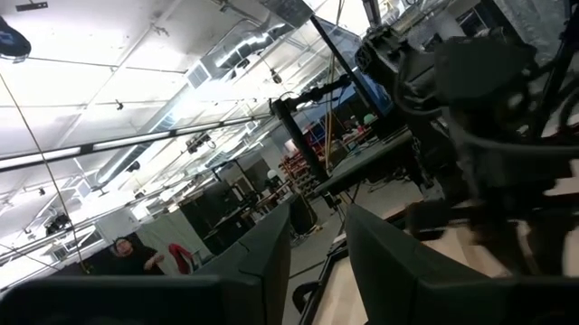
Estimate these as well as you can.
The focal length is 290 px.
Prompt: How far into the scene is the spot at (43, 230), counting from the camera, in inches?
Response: 167in

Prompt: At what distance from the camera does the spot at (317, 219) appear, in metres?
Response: 4.54m

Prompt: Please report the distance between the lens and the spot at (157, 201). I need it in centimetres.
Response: 512cm

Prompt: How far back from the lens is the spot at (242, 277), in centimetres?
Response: 6cm

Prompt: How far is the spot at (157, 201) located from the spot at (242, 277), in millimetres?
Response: 5611mm

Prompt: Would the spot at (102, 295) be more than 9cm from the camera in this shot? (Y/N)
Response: N

